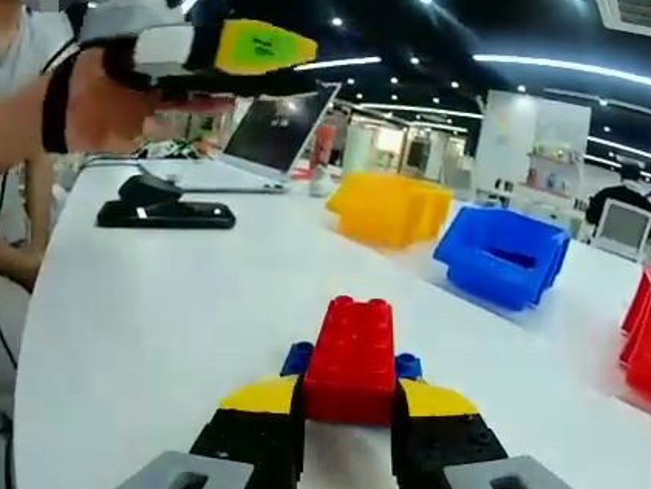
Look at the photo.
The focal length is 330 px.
Measured from the camera, the surface at (x=407, y=347) is 204 millimetres away.
The depth at the surface at (x=391, y=56) is 4270 millimetres.
Relative to the camera, the surface at (x=580, y=232) sits at a depth of 2369 millimetres.
